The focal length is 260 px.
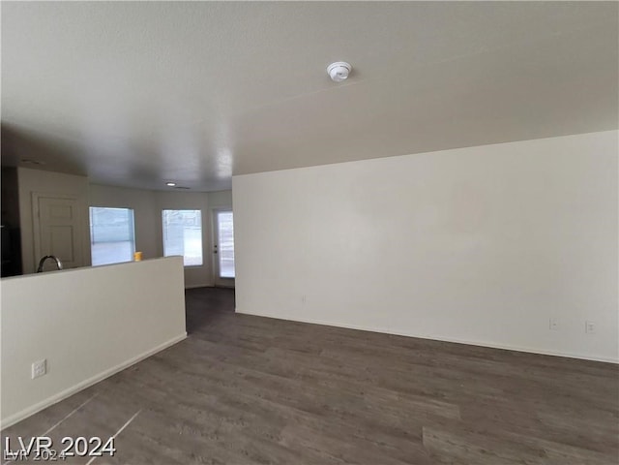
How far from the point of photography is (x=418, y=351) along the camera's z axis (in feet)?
9.97

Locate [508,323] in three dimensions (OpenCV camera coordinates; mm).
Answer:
(2326, 1058, 3023)

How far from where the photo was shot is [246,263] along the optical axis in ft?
14.7

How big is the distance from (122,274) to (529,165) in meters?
4.64

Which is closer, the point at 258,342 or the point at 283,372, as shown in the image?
the point at 283,372

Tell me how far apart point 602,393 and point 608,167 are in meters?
2.16

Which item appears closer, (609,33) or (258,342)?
(609,33)

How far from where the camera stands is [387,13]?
1087 millimetres

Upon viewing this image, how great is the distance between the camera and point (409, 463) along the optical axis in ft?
5.22

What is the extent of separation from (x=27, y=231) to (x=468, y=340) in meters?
6.00

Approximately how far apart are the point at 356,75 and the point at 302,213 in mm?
2636

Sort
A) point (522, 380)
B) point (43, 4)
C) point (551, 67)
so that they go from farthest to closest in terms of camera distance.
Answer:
point (522, 380), point (551, 67), point (43, 4)

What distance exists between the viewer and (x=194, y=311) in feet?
15.4

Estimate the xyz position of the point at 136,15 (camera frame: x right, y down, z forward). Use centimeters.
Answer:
(-71, -89, 107)

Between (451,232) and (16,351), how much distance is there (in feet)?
14.2

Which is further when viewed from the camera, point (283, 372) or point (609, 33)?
point (283, 372)

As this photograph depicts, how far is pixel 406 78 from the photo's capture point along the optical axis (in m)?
1.58

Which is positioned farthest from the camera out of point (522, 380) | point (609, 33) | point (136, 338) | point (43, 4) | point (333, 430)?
point (136, 338)

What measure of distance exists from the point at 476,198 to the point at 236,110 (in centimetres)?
285

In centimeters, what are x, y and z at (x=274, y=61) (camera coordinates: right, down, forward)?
(-19, -91, 138)

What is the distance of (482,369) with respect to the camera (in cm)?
262

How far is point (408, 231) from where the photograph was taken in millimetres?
3434

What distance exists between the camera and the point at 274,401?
217 cm
